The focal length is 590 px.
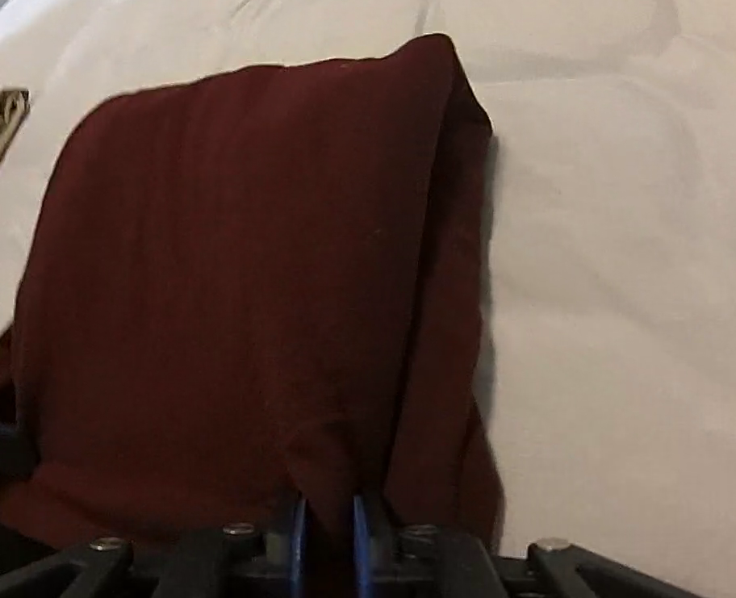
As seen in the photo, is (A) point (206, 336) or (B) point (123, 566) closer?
(B) point (123, 566)

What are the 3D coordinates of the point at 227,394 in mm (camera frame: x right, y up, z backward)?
(-41, -28, -173)

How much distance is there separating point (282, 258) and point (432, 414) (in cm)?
6.4

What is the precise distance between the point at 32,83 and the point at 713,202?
1.971 ft

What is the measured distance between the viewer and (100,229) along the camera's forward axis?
0.745 feet

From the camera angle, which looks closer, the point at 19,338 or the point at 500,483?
the point at 500,483

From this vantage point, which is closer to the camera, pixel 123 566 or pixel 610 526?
pixel 123 566

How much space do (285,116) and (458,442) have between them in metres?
0.122

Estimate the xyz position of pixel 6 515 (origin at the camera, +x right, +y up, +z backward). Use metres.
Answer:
(-0.158, -0.091, -0.218)

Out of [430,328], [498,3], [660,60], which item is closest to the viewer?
[430,328]

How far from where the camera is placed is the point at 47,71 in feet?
1.712

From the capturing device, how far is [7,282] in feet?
1.093

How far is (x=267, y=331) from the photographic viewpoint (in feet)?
0.557

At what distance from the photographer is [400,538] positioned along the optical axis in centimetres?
10.1

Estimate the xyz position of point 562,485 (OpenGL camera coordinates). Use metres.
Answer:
(0.054, -0.051, -0.157)

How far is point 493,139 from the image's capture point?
0.771 feet

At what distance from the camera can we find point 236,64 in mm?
348

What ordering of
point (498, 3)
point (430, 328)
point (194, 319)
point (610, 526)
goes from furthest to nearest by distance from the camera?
point (498, 3)
point (194, 319)
point (430, 328)
point (610, 526)

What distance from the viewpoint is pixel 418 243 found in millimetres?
167

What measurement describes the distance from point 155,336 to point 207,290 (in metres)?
0.028

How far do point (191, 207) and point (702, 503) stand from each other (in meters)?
0.188

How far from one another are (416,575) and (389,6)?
31.4cm

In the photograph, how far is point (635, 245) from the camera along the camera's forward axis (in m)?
0.186
